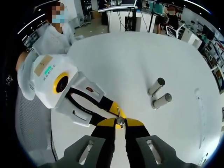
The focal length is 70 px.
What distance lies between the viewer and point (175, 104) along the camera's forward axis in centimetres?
16.8

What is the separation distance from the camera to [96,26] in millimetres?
2254

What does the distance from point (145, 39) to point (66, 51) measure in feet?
2.111

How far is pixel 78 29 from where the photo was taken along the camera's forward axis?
242.2 cm

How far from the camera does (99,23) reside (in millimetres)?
2396

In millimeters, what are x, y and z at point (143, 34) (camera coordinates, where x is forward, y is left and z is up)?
(356, -168, 314)

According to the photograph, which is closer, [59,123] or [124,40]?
[59,123]

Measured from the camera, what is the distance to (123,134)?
149 mm

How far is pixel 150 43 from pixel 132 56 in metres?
0.160

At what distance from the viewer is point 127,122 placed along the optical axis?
0.089 m

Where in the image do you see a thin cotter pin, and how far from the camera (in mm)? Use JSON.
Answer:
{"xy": [119, 112], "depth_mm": 132}

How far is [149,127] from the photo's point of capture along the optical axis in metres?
0.151

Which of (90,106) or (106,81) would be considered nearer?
(90,106)

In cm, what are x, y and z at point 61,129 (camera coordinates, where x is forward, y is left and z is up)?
(15.1, 17.2, -13.6)

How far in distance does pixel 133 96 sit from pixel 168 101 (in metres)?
0.094

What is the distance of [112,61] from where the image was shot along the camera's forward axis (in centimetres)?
25.1

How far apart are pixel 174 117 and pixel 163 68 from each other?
0.573ft

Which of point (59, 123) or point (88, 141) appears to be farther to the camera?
point (59, 123)
